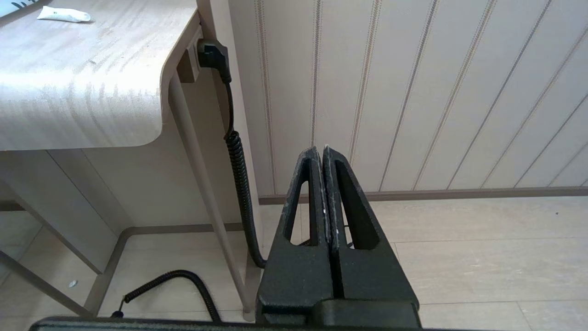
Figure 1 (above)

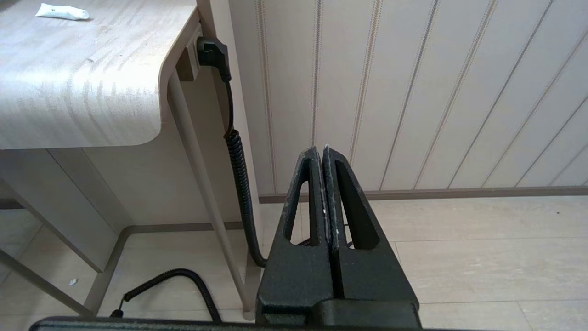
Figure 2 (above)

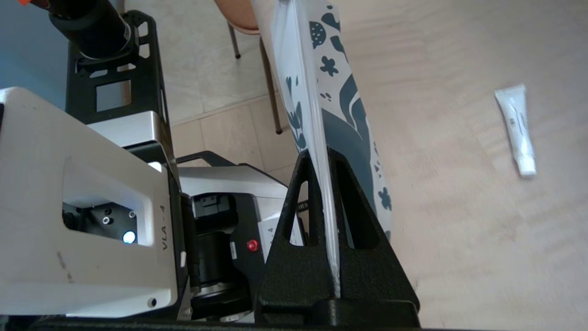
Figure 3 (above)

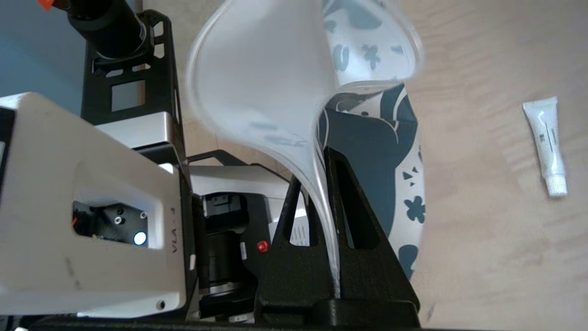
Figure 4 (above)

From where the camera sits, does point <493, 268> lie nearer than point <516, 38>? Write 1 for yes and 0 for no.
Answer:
1
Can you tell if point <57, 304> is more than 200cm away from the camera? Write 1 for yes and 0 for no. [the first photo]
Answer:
0
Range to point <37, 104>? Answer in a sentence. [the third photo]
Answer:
It's about 22.1cm away.
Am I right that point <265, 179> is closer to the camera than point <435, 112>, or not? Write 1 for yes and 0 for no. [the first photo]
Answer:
0
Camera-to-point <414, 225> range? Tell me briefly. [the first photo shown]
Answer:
Somewhere near 110.4cm.
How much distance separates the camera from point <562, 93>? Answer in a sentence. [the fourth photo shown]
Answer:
The camera is 21.7cm from point <562, 93>.
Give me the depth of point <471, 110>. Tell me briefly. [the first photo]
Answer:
87.8cm.
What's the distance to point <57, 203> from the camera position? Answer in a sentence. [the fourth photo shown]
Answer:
The camera is 21.0cm from point <57, 203>.
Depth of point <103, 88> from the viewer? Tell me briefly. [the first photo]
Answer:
Around 28.4cm.
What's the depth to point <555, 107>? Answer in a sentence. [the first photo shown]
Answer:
The depth is 86.8cm.
